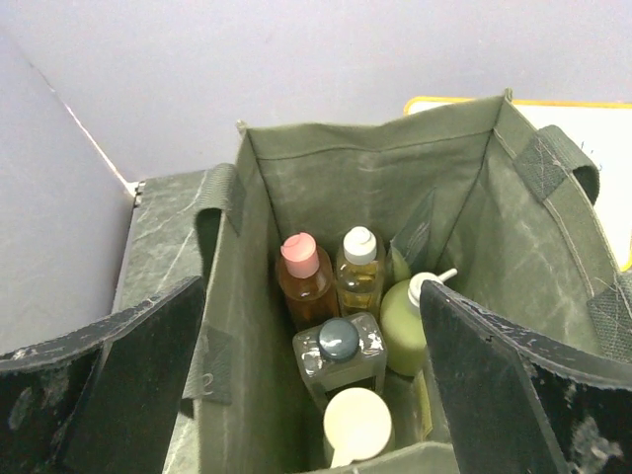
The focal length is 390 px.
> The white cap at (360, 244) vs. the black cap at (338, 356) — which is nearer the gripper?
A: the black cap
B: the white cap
A: the black cap
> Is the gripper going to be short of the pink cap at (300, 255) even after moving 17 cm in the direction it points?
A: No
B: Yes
A: No
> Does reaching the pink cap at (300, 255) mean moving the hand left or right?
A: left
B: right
A: left
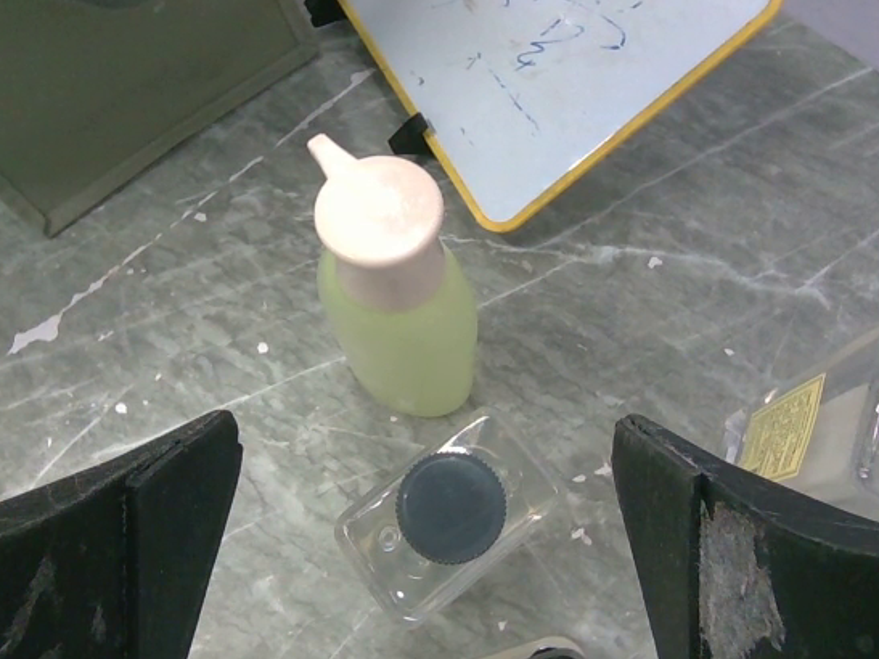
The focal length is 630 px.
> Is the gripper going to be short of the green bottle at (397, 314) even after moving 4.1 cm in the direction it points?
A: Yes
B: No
A: Yes
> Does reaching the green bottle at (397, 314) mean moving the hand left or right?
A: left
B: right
A: left
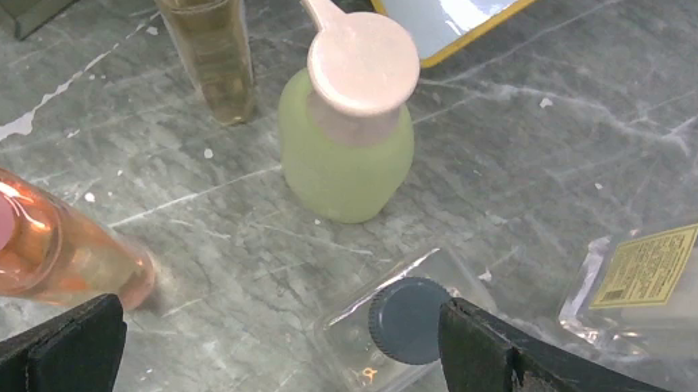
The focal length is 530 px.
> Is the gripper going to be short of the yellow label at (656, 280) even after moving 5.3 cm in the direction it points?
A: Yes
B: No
A: Yes
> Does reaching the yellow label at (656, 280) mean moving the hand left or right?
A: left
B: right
B: right
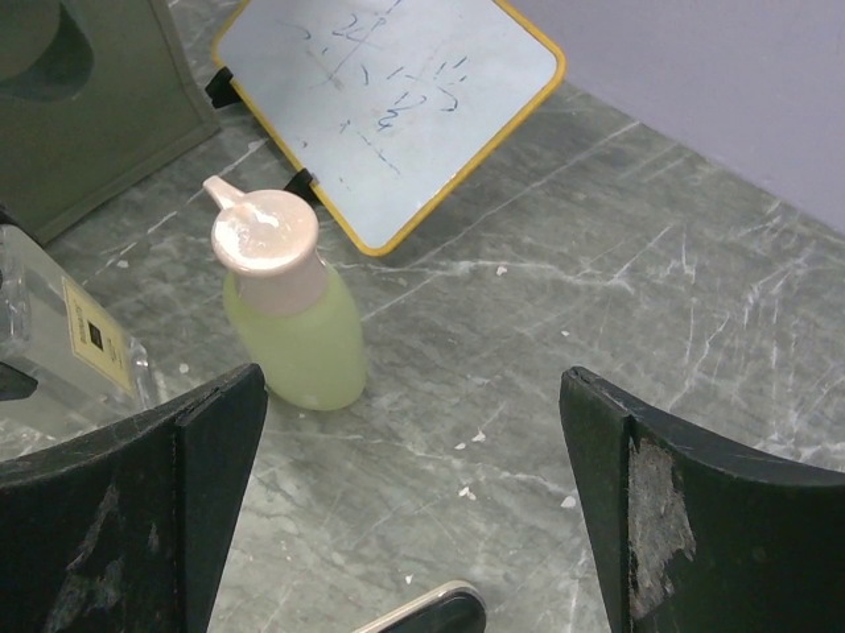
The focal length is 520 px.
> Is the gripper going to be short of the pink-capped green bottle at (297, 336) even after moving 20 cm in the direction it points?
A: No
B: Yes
A: No
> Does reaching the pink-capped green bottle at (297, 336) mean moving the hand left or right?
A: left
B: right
A: left
